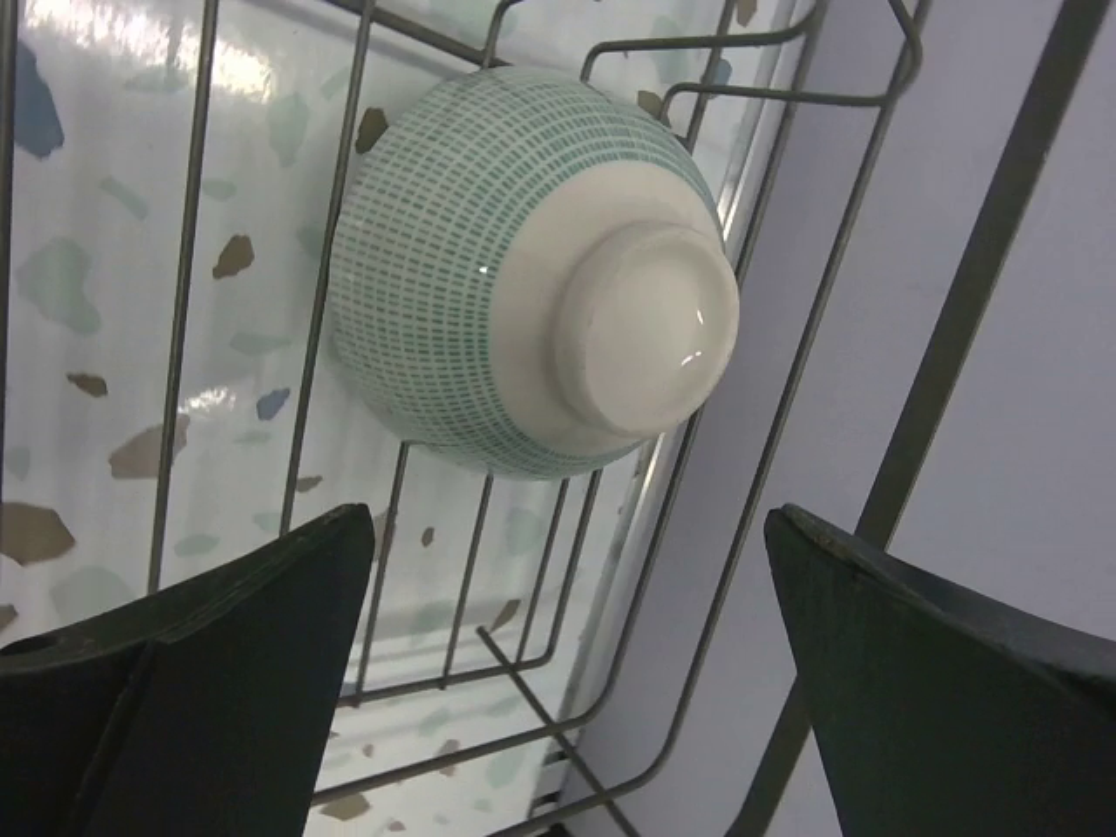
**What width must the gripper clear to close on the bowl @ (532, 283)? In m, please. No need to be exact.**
Around 0.10 m across.

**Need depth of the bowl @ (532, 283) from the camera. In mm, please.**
Somewhere near 143 mm.

